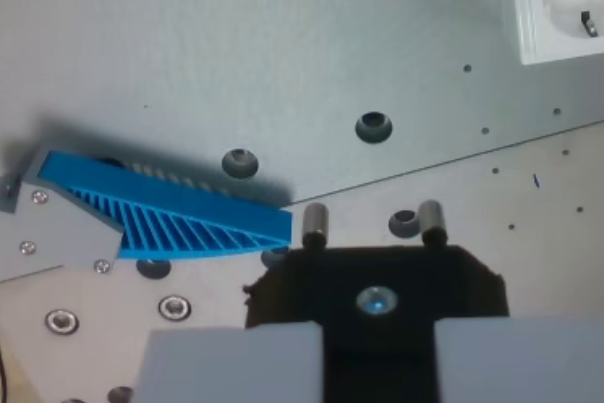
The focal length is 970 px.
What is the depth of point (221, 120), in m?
0.476
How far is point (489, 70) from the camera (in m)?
0.468
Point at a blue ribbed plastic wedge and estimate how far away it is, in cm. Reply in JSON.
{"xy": [169, 219], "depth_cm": 46.1}
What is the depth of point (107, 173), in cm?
46.8
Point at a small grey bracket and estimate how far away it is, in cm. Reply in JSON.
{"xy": [72, 235], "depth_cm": 45.5}
